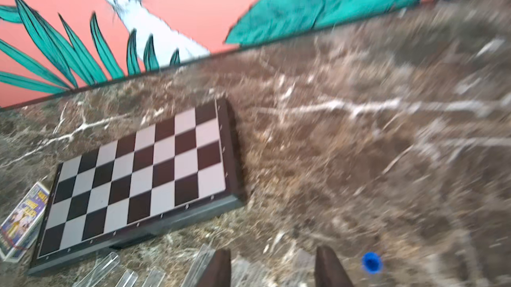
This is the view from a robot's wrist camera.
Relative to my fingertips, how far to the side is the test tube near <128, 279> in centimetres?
left 16.6
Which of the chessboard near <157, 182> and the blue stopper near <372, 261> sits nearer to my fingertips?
blue stopper
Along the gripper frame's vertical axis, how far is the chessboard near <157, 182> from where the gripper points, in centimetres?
down 13.9
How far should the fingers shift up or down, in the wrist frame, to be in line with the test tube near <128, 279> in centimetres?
down 21.7
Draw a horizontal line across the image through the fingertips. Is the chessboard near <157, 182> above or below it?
above
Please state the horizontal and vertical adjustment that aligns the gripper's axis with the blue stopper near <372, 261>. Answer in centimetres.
right 9.2, then down 13.5
